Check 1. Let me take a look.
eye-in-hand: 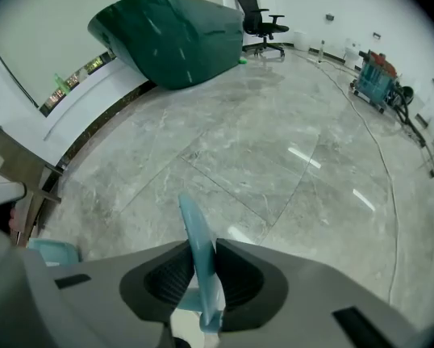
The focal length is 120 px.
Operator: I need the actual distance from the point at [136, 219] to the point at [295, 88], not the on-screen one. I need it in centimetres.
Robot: 114.1 centimeters
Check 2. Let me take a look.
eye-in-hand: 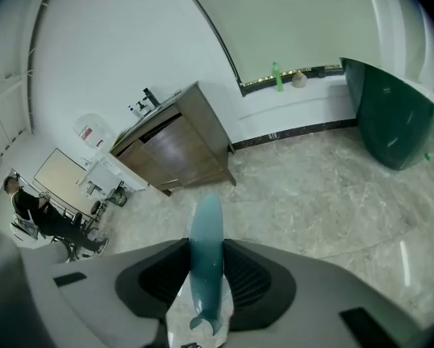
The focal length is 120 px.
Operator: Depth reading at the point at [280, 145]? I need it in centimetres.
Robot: 110.6 centimeters
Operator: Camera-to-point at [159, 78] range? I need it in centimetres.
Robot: 80.9 centimeters
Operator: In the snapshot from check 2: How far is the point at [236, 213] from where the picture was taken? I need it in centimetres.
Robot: 85.7 centimeters
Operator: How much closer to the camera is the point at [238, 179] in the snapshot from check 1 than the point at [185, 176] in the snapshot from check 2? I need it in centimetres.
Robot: 56.1 centimeters
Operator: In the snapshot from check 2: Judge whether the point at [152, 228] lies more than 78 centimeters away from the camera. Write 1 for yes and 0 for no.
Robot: 1
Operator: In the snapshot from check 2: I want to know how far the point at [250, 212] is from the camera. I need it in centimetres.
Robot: 82.2 centimeters
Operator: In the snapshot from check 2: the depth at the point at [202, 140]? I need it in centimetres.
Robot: 69.7 centimeters
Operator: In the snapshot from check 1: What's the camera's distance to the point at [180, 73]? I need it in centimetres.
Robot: 70.2 centimeters
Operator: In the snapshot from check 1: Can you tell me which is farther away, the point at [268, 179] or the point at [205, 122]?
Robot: the point at [205, 122]
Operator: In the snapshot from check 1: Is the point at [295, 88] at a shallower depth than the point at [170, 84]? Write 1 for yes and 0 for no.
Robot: 1
